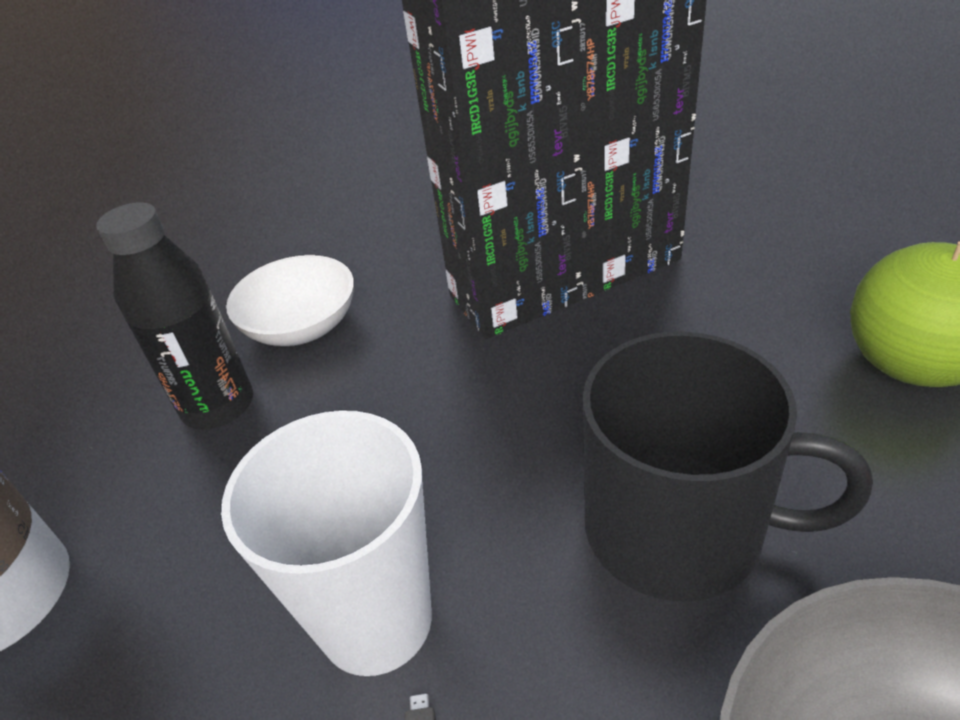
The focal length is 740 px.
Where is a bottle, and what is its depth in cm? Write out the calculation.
Position in the image: (174, 319)
Opposite edges: (116, 208), (231, 421)
Size in the image = √((231 - 116)² + (421 - 208)²) = 242 px
Actual size ≈ 14.2 cm
Depth = focal length · actual size / size in the image = 740 · 14.2 / 242 = 43.4 cm
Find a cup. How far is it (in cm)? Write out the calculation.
Position in the image: (331, 515)
Opposite edges: (272, 434), (430, 619)
Size in the image = √((430 - 272)² + (619 - 434)²) = 243 px
Actual size ≈ 11.1 cm
Depth = focal length · actual size / size in the image = 740 · 11.1 / 243 = 33.8 cm
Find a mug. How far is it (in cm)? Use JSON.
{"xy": [696, 431], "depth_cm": 38.8}
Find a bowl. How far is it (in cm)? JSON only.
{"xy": [291, 300], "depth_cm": 54.6}
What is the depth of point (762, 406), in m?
0.341
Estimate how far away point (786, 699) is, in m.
0.294
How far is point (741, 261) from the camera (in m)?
0.533
